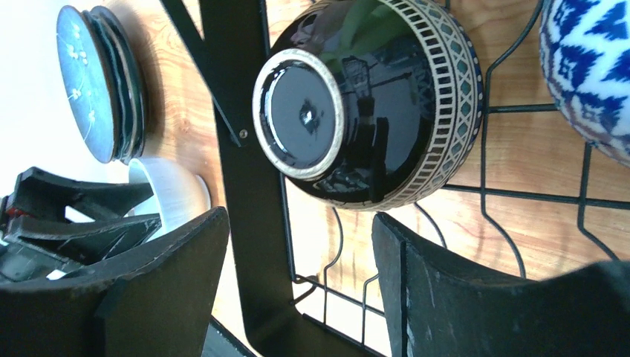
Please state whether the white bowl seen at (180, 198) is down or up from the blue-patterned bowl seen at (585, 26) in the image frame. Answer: down
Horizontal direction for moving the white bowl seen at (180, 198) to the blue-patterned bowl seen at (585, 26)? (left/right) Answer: right
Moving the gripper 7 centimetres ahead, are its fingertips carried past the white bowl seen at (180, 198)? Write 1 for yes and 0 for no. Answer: 0
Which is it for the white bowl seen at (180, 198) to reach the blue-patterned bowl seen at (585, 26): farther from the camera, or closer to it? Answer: closer
